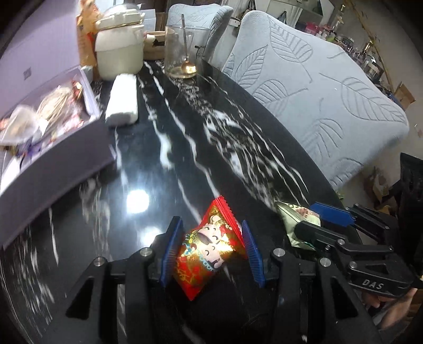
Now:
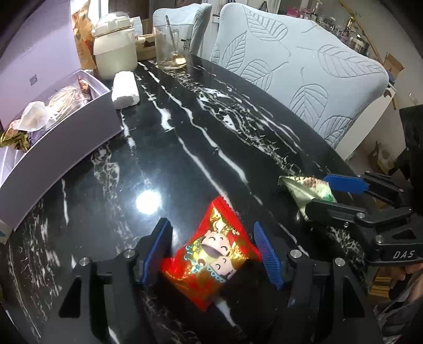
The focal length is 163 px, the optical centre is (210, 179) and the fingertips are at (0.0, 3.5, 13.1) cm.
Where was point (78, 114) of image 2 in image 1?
[68, 140]
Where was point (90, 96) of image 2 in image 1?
[82, 106]
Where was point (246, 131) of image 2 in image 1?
[254, 178]
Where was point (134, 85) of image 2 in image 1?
[134, 97]
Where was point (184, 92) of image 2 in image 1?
[190, 113]
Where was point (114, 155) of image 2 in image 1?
[104, 193]
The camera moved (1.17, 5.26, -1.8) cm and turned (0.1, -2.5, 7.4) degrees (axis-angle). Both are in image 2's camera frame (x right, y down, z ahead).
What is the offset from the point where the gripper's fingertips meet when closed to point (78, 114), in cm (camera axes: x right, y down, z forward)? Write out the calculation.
In image 1: (68, 140)
Lens distortion: too large to triangulate
Estimated depth: about 11.4 cm
Right of the camera: about -13.5 cm
Down from the camera: about -6.5 cm
From the fingertips = (right, down, depth) - fingertips = (-13.5, -6.5, 11.4) - (0.0, 3.5, 13.1) = (-13.5, -10.0, -1.7) cm
Between the fingers? no
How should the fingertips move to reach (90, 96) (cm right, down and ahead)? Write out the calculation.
In image 1: (82, 106)
Lens distortion: too large to triangulate
Estimated depth: about 17.8 cm
Right of the camera: about -19.0 cm
Down from the camera: about -13.0 cm
From the fingertips = (right, down, depth) - fingertips = (-19.0, -13.0, 17.8) - (0.0, 3.5, 13.1) = (-19.0, -16.5, 4.7) cm
Between the fingers? no
